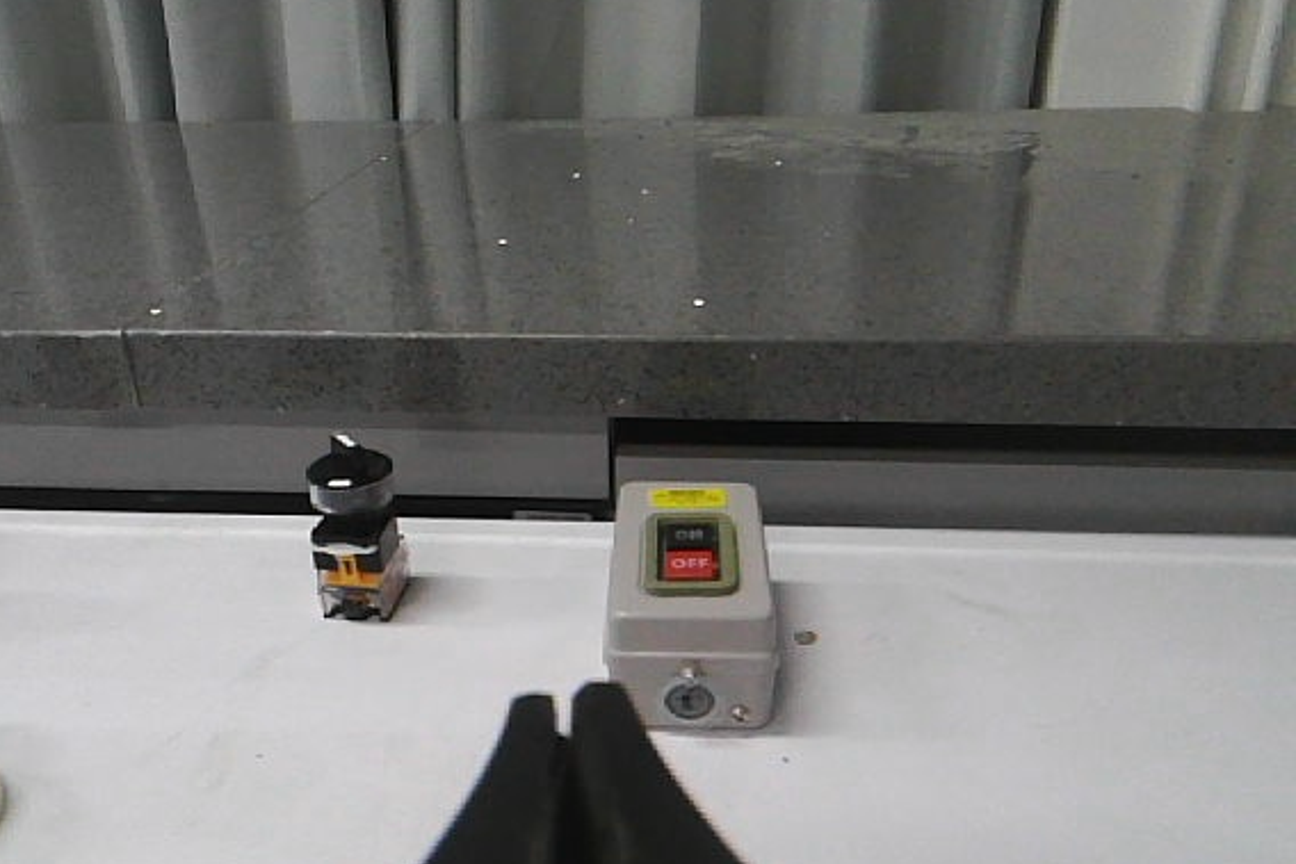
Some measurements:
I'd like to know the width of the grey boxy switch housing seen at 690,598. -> 5.5 centimetres
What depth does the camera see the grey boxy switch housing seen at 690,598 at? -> 38.3 centimetres
